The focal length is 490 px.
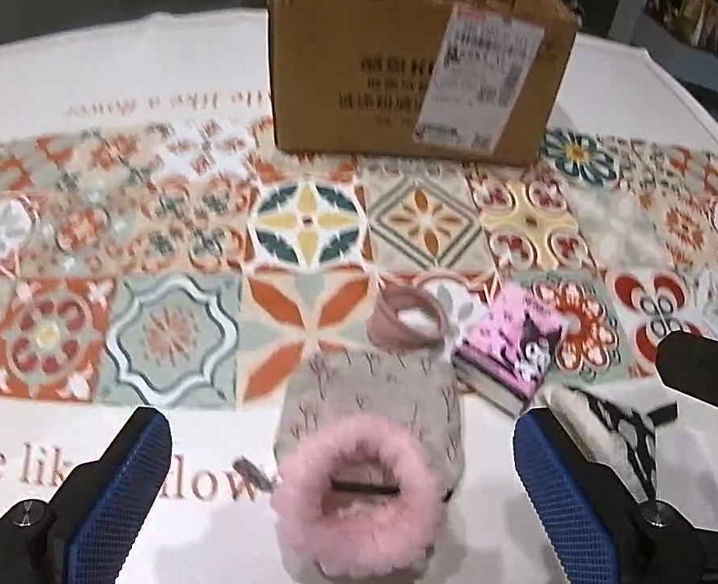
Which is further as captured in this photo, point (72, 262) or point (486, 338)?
point (72, 262)

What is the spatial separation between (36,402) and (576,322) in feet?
1.19

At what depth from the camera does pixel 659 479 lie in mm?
255

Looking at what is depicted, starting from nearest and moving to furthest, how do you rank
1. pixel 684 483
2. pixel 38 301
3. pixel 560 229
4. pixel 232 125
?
1. pixel 684 483
2. pixel 38 301
3. pixel 560 229
4. pixel 232 125

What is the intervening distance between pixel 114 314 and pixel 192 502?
0.14 meters

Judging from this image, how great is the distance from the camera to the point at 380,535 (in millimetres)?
193

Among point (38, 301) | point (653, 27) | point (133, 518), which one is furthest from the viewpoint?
point (653, 27)

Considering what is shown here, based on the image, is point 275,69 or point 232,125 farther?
point 232,125

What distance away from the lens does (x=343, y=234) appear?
35.4 cm

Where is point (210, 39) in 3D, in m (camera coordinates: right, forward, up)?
(-0.186, 0.544, 0.319)

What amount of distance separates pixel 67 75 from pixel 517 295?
0.56 metres

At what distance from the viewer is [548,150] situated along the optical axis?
445mm

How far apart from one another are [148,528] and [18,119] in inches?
18.40

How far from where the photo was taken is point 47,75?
1.611 feet

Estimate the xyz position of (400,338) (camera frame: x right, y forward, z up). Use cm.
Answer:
(2.4, 29.1, -2.8)

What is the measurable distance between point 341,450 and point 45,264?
269mm

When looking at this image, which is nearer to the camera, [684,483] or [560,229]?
[684,483]

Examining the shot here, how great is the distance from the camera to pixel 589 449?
8.68 inches

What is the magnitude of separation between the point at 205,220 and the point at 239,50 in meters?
0.29

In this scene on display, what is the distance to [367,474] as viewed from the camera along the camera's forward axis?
0.24 meters

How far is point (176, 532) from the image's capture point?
22.3 cm

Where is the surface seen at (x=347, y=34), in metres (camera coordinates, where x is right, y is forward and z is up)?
(-0.007, 0.314, 0.182)

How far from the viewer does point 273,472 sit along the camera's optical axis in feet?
0.82
